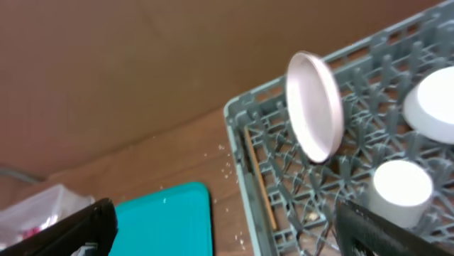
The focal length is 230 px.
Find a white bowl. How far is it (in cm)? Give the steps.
Position in the image: (433, 107)
Edges: (428, 75), (428, 137)
Size in pixels = 137 - 75 = 62 px
Real size ≈ 9.3 cm
Depth = focal length * real size / size in pixels = 230 * 9.3 / 62 = 34.5 cm
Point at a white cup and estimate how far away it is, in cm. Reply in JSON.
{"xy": [401, 186], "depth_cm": 27.1}
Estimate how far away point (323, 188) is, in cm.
40.6
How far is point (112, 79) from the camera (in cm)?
56.2
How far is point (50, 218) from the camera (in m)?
0.697
